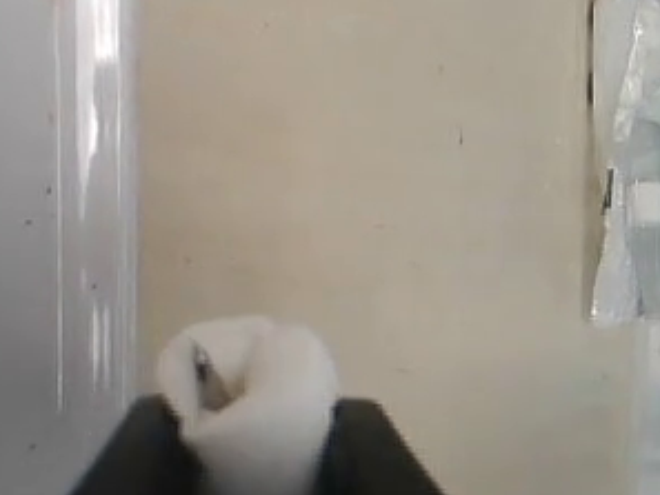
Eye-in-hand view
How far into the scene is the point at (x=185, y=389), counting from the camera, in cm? Maybe 11.2 cm.
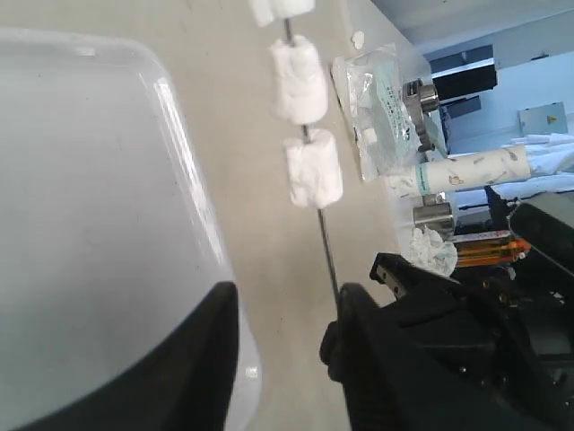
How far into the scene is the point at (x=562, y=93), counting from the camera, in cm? Maybe 452.3 cm.
